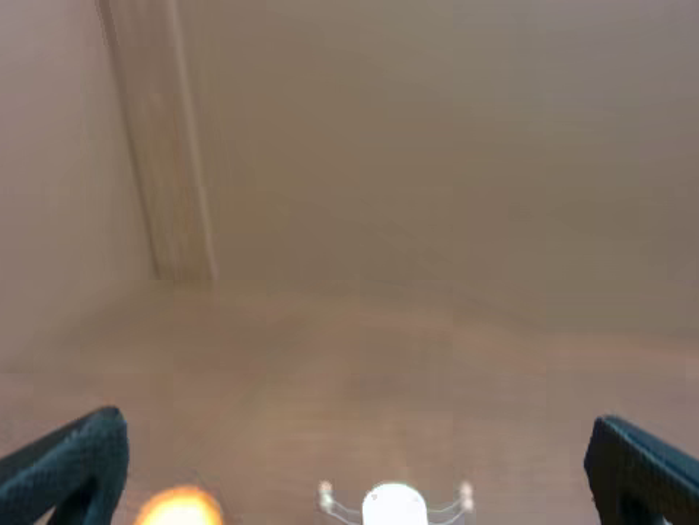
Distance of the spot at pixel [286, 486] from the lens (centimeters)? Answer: About 40.9 cm from the camera.
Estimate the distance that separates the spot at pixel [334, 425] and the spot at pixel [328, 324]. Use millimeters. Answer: They're about 198 mm apart.
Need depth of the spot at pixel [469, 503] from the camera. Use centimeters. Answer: About 38.5 cm from the camera.
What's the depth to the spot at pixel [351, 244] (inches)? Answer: I'd estimate 26.5 in.
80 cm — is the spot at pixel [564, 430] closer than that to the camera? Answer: Yes.
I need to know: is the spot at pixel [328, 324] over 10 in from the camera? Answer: Yes.
